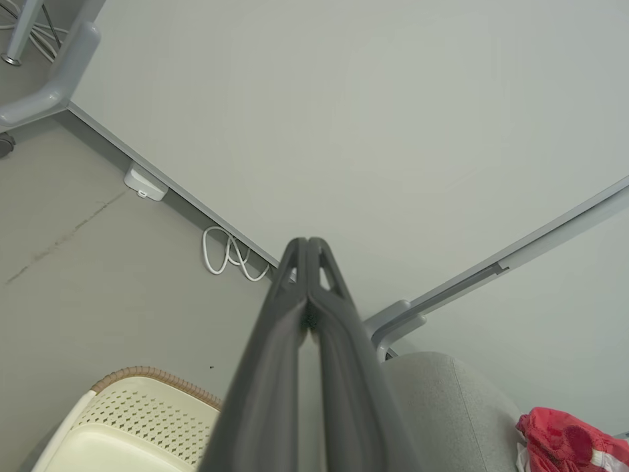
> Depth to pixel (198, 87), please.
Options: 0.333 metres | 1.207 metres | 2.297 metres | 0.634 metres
0.634 metres
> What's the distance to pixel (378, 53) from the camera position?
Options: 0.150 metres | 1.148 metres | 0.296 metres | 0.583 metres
0.583 metres
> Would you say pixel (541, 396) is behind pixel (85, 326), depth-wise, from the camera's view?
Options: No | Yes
Yes
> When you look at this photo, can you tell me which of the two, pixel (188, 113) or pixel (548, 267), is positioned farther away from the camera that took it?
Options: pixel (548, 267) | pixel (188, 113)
pixel (548, 267)
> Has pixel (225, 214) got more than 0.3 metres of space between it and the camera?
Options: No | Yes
Yes
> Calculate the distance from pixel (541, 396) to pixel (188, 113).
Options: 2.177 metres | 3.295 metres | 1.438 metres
1.438 metres
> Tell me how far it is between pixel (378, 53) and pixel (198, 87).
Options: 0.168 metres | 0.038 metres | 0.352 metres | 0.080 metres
0.352 metres
